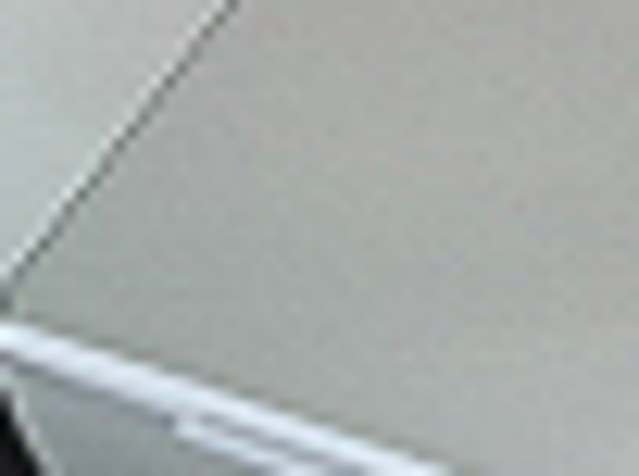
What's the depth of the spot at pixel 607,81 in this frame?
~370 millimeters
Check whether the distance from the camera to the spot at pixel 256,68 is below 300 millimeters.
No
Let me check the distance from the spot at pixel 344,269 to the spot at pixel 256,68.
~98 millimeters
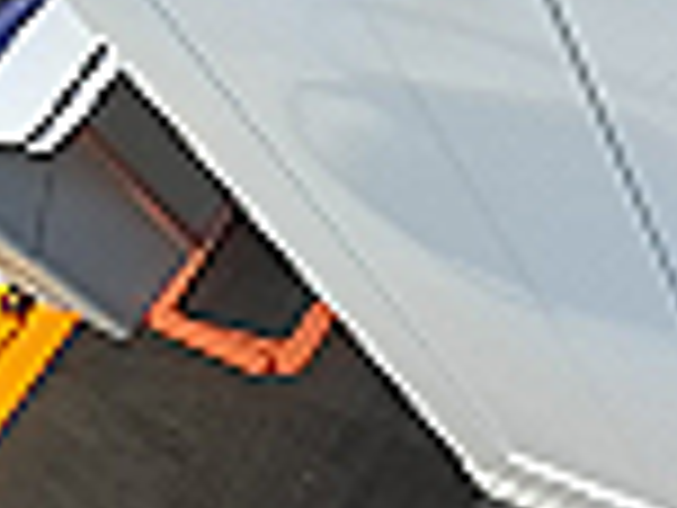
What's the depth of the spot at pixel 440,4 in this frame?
~386 millimeters
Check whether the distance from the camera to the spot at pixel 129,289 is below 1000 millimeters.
No
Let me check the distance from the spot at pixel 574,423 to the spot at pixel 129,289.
~1079 millimeters
